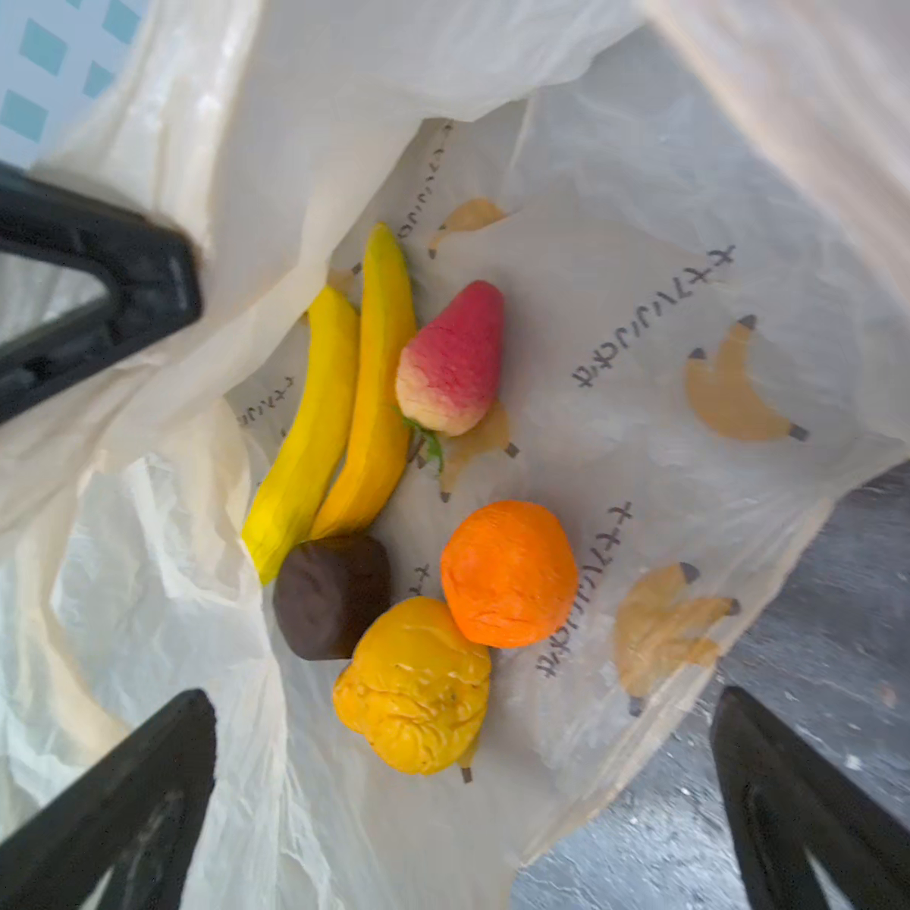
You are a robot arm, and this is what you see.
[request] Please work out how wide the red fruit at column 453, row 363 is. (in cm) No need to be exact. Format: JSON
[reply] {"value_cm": 5}
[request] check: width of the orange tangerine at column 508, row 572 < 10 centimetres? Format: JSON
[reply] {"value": true}
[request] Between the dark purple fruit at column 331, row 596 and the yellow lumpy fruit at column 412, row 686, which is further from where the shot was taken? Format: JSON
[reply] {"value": "dark purple fruit"}
